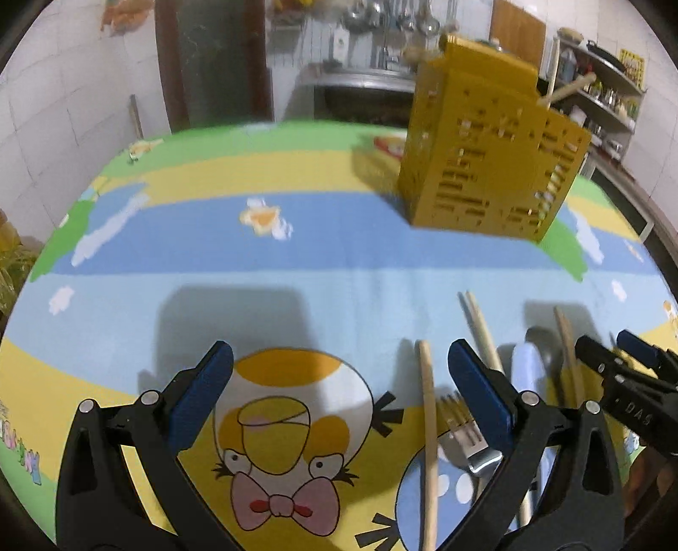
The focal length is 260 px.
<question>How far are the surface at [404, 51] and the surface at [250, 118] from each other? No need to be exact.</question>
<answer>Approximately 91 cm</answer>
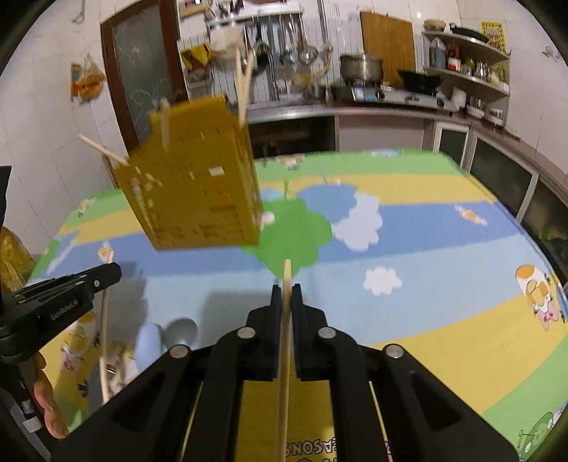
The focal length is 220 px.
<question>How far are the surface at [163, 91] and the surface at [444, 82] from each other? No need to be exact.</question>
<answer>Approximately 214 cm</answer>
